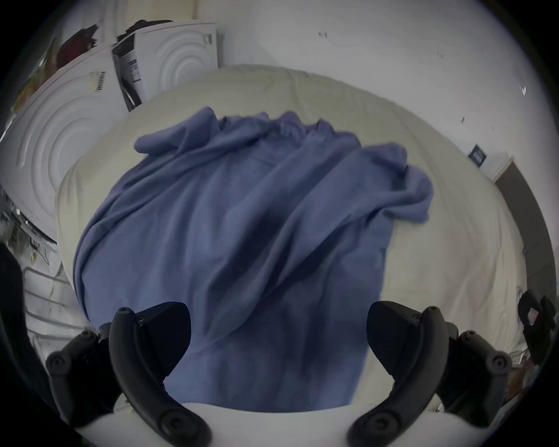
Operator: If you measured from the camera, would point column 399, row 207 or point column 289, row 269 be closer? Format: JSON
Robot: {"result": "point column 289, row 269"}
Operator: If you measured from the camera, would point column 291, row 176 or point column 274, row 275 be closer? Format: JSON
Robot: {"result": "point column 274, row 275"}
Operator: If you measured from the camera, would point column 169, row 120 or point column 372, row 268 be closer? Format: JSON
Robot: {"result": "point column 372, row 268"}
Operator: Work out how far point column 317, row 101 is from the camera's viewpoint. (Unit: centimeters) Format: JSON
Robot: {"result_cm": 30.7}
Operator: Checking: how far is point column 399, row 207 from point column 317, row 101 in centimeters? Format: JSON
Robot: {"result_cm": 30.6}
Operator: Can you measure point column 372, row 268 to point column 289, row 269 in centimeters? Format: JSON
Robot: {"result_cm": 7.6}
